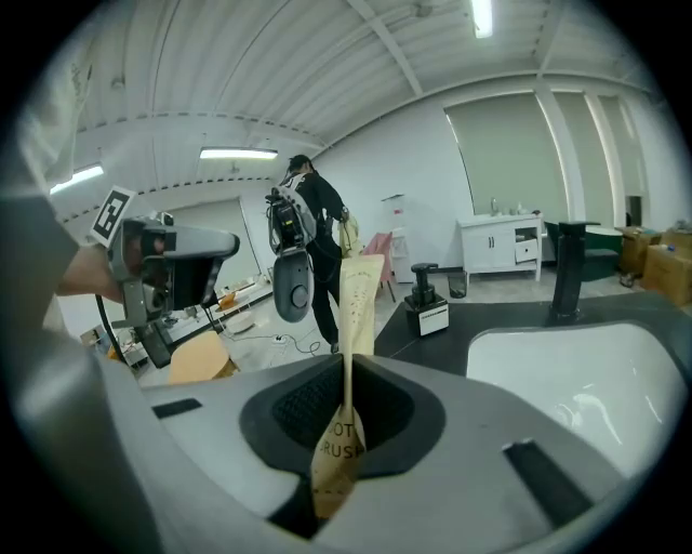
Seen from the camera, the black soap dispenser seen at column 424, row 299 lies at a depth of 0.30 m.
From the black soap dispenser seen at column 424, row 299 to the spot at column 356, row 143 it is 3.31 m.
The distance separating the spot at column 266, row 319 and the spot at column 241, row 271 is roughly 1.94 m.
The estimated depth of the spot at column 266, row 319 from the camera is 2.53 m.
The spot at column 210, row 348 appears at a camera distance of 1.00 m.
